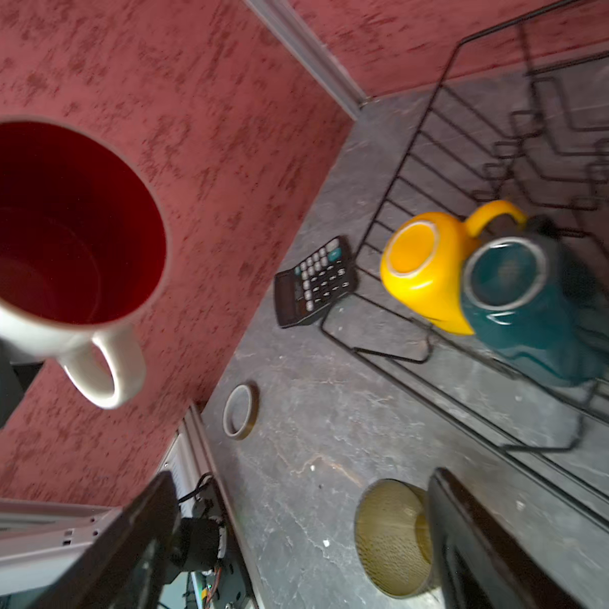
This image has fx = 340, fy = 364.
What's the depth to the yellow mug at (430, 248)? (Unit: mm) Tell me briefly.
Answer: Maybe 279 mm.
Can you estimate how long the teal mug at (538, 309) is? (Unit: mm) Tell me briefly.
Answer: About 121 mm, I think.
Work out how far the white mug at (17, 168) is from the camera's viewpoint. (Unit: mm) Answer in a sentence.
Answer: Its depth is about 153 mm.
